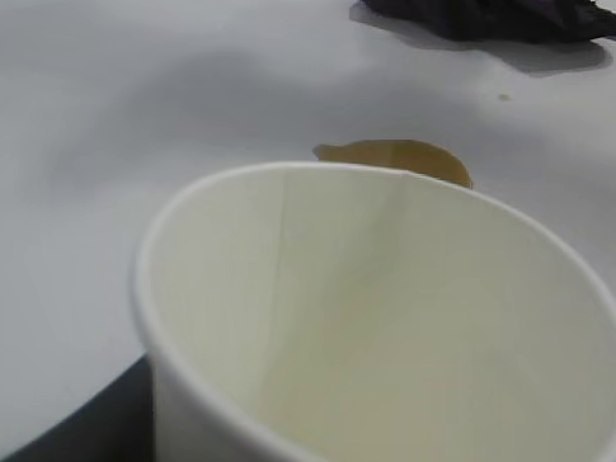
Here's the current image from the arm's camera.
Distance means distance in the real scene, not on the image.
range the spot at pixel (125,165) to the spot at pixel (31,104)	5.8cm.
depth order the spot at pixel (125,165) vs the spot at pixel (274,345) - farther	The spot at pixel (125,165).
the spot at pixel (287,324) depth estimate	13.6cm.
